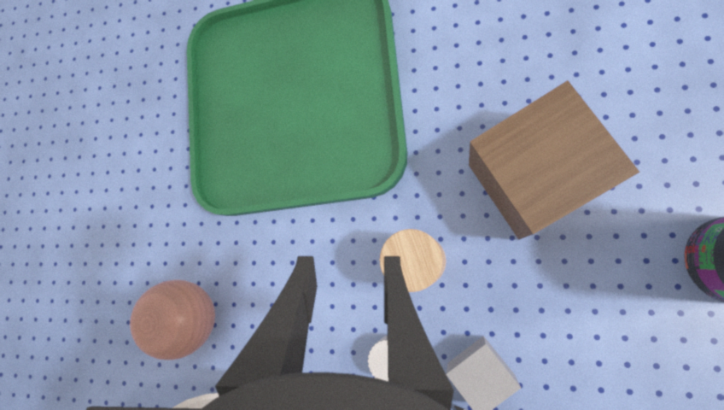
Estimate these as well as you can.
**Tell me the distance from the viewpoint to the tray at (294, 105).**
33.8 centimetres

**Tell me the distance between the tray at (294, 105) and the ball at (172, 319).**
18.1 centimetres

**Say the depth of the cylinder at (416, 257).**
24.4 centimetres

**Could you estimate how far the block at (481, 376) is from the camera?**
25.4 centimetres

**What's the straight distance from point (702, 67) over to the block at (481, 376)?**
24.6 centimetres

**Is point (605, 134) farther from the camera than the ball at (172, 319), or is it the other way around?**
The ball at (172, 319)

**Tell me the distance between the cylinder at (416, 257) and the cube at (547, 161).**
9.0 centimetres

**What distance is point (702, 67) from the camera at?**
27.6 centimetres

